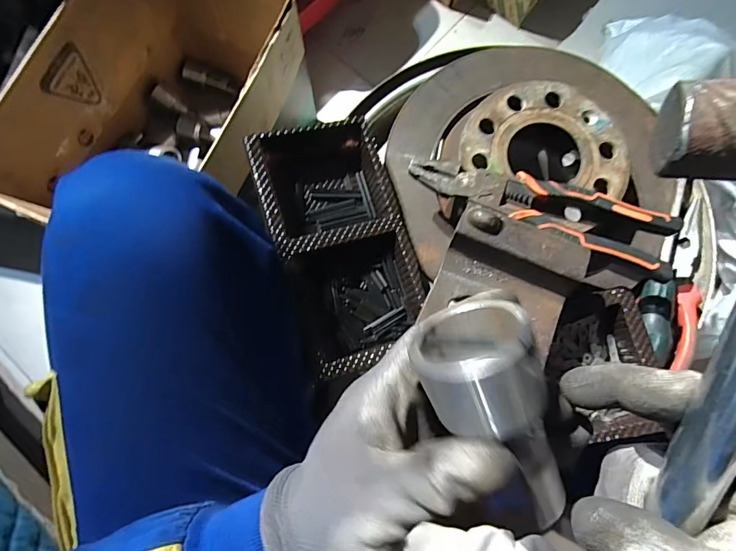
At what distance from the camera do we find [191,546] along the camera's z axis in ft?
0.69

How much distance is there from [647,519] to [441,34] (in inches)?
33.19

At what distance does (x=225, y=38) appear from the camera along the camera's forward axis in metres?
0.63

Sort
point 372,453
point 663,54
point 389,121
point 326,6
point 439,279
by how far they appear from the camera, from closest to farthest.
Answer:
point 372,453
point 439,279
point 389,121
point 663,54
point 326,6

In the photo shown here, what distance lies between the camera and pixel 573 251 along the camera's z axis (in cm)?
31.8

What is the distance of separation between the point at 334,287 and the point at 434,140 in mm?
170

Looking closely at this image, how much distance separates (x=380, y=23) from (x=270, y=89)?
1.241ft

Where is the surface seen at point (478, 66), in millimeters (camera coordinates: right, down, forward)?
(109, -206, 417)

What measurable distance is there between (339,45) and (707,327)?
2.480ft

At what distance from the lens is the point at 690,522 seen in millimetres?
164

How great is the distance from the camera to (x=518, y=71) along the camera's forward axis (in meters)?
0.41

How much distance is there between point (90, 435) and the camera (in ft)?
0.83

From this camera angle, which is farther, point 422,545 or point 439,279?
point 422,545

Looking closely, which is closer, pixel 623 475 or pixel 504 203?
pixel 623 475

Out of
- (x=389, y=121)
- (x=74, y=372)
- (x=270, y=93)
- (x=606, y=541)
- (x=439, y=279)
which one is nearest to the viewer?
(x=606, y=541)

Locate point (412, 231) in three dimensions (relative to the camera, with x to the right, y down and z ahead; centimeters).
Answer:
(4.1, -4.1, 39.2)

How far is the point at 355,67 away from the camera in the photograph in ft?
2.66

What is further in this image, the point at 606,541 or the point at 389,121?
the point at 389,121

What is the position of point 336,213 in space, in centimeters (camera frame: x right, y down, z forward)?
(-3.0, -5.9, 40.2)

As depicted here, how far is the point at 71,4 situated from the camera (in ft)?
1.59

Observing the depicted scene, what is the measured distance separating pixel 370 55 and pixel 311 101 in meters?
0.20

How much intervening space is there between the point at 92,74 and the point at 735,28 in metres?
1.14

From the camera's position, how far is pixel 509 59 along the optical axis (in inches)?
16.39
